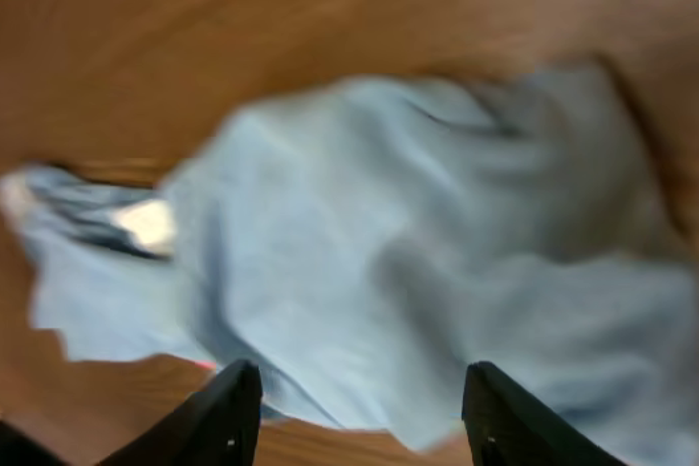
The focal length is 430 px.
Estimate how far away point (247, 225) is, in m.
0.197
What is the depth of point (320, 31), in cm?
17.5
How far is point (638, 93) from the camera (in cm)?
12.8
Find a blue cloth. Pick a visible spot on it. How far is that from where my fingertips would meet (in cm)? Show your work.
Where the fingertips would meet: pixel (360, 383), depth ≈ 9.5 cm
Blue cloth: pixel (419, 254), depth ≈ 16.0 cm
Forward = object depth − fingertip depth = 16.0 − 9.5 = 6.5 cm
Right of the fingertips ≈ 2.2 cm
Down from the fingertips ≈ -2.4 cm
Straight-line distance = √(forward² + right² + down²) = √(6.5² + 2.2² + (-2.4)²) = 7.3 cm
